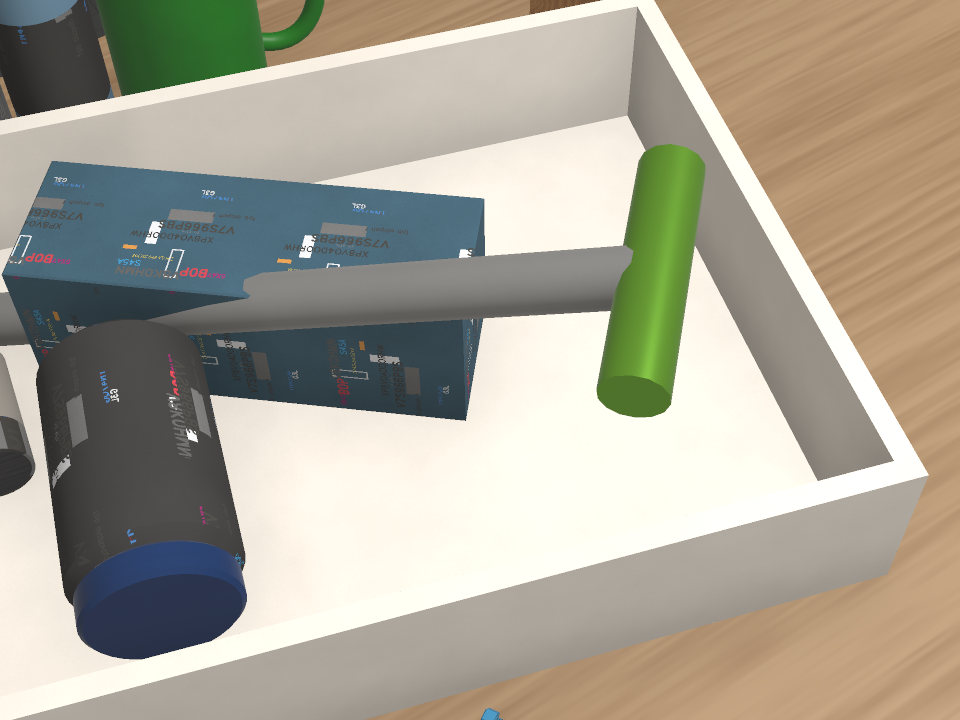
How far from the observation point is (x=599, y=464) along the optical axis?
0.639 m

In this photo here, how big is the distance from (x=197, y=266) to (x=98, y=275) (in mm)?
41

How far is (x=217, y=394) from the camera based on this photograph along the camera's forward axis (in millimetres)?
662

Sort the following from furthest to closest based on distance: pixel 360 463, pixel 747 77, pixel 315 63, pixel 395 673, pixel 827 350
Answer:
pixel 747 77
pixel 315 63
pixel 360 463
pixel 827 350
pixel 395 673

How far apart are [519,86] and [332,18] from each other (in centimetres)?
15.2

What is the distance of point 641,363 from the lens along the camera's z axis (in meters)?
0.511

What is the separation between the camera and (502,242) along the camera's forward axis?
72.0cm

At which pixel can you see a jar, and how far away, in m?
[139,490], 0.550 m

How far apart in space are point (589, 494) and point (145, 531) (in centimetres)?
19.3

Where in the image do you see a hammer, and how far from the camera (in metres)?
[506,289], 0.559 metres

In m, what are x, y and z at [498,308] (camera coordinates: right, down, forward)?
(0.007, -0.020, 0.564)

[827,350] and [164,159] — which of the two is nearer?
[827,350]

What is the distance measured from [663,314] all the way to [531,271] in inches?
2.31

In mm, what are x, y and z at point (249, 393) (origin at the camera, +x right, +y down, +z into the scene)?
(-104, 15, 658)

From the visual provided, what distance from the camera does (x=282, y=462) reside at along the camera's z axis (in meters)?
0.641

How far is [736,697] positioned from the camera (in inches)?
22.59

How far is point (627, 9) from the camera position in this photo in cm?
71.8

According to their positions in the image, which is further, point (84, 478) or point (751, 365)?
point (751, 365)

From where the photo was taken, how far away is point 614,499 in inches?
24.70
